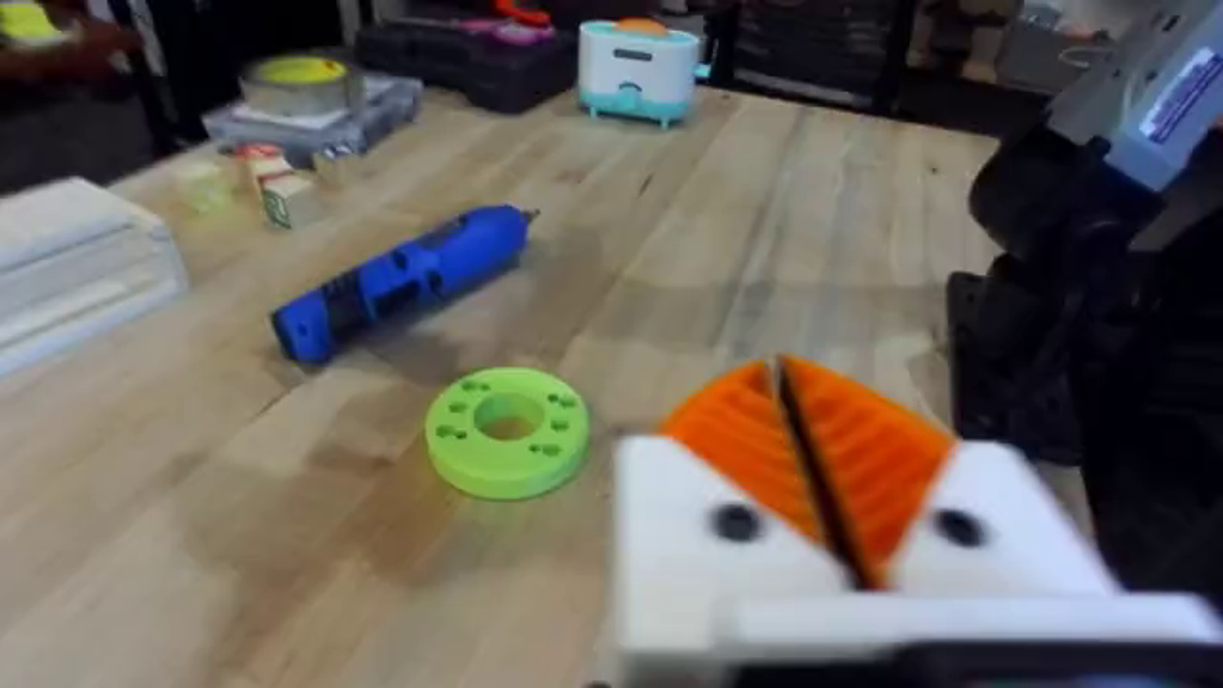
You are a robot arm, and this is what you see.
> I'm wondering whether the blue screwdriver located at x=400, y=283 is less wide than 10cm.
Yes
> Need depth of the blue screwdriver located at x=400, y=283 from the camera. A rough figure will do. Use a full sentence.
Relative to the camera, the blue screwdriver located at x=400, y=283 sits at a depth of 18in.
